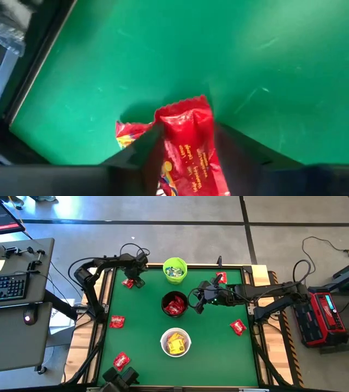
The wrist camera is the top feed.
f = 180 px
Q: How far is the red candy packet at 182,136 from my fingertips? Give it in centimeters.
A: 1.5 centimeters
